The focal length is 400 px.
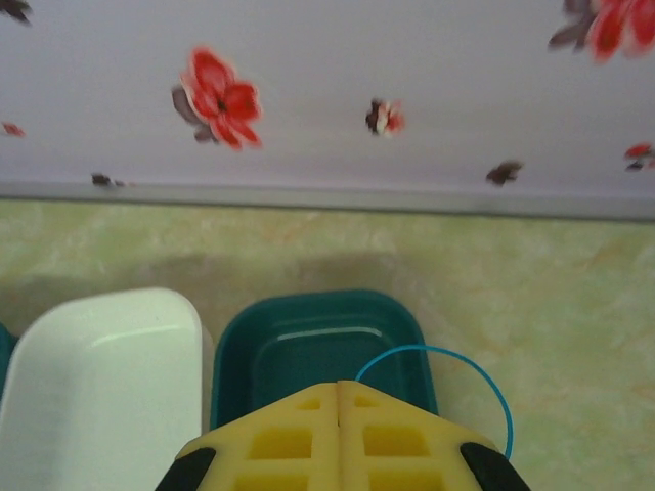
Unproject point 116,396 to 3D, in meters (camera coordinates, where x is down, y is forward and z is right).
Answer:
(0.140, 0.367, -0.199)

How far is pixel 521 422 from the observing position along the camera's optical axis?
0.329 m

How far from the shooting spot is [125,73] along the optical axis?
0.357m

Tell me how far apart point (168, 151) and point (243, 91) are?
0.138m

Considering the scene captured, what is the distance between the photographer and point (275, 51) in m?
0.322

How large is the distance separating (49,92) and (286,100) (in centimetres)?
23.6

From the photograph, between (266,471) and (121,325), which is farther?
(121,325)

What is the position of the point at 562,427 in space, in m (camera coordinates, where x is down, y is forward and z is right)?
(0.149, 0.325, 0.191)

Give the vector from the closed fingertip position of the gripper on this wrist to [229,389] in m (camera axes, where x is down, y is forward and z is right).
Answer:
(0.079, 0.227, -0.083)

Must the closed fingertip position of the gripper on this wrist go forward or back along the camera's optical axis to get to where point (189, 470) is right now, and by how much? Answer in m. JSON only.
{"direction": "back", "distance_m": 0.035}

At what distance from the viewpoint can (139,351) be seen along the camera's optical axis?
15.12 inches

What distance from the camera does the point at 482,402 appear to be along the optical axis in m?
0.339

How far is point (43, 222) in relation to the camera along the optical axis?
1.558 ft

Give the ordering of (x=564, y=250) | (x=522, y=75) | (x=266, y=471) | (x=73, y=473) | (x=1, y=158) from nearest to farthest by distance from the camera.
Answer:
(x=266, y=471), (x=522, y=75), (x=73, y=473), (x=564, y=250), (x=1, y=158)

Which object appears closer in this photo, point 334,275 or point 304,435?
point 304,435

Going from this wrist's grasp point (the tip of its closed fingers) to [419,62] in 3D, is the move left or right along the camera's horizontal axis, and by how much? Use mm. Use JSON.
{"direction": "right", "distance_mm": 69}

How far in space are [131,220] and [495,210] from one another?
414 millimetres

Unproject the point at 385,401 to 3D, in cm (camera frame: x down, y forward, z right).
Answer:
(3.1, 7.9, 1.1)

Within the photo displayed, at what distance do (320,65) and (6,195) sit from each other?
45.7 centimetres

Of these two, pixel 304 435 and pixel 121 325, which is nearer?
pixel 304 435

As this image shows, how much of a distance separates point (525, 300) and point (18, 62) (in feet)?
1.696

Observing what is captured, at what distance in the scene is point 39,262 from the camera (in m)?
0.449

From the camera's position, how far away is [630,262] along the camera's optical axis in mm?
384

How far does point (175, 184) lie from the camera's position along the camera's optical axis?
19.56 inches

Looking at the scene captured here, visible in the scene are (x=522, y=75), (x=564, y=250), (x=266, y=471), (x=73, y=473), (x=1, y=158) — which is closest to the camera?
(x=266, y=471)

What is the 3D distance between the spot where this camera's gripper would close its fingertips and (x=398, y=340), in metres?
0.262

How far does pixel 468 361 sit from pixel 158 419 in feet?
0.926
